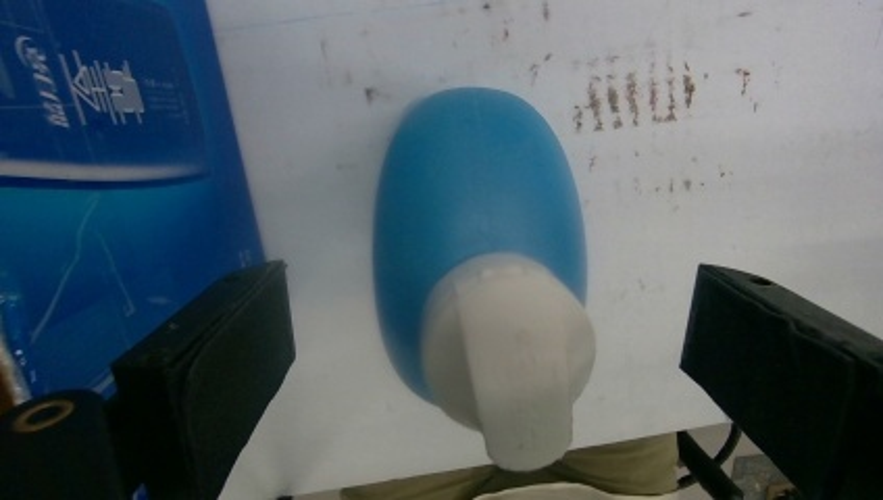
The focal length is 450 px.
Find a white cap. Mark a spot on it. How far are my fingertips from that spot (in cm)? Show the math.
Where the fingertips would meet: pixel (480, 280), depth ≈ 11.4 cm
White cap: pixel (507, 328), depth ≈ 7.9 cm
Forward = object depth - fingertip depth = 7.9 - 11.4 = -3.5 cm
Right of the fingertips ≈ 0.2 cm
Down from the fingertips ≈ 0.6 cm
Distance = sqrt(forward^2 + right^2 + down^2) = sqrt((-3.5)^2 + 0.2^2 + 0.6^2) = 3.6 cm
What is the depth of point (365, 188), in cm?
25.8
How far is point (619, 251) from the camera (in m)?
0.28
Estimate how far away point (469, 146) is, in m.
0.10
